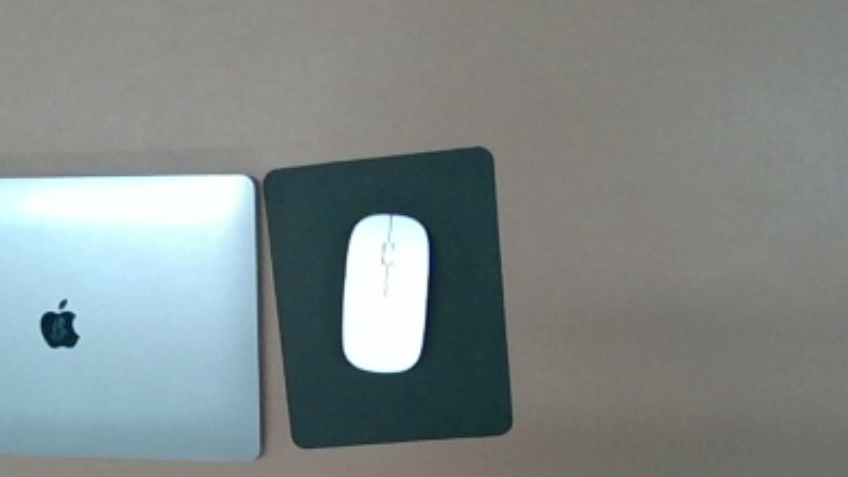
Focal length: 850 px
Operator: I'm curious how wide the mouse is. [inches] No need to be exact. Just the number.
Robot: 2
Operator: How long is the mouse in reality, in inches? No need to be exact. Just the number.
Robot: 4
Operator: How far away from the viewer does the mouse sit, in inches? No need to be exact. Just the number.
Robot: 23
